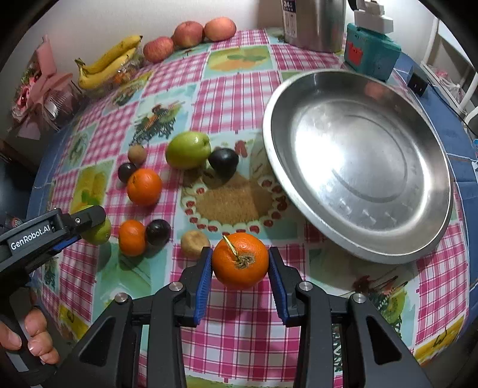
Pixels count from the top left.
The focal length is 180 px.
From the image, the width of the orange at (241, 272) is estimated at 3.4 cm.
Comparing how far the orange at (241, 272) and the green fruit at (190, 148) are from the camera, the nearer is the orange.
The distance between the lens and the steel plate is 16.0 cm.
